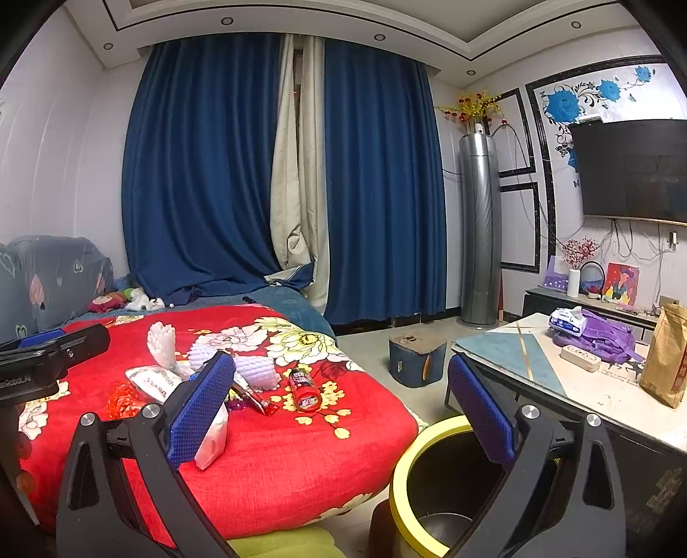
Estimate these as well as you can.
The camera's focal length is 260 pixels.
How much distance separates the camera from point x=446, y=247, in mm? The depth of point x=446, y=247 is 2264 mm.
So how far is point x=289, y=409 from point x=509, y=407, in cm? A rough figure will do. The straight-line distance between point x=289, y=409 and point x=509, y=407 is 30 cm.
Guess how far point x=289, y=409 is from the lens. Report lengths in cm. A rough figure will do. The z-distance from the camera to point x=289, y=409 is 31 cm.
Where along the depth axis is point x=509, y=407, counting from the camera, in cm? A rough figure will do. The range from the camera to point x=509, y=407 is 7 cm.
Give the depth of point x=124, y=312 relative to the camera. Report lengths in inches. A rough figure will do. Seen from the camera, point x=124, y=312 lies at a depth of 42 in.
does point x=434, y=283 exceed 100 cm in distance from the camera Yes.
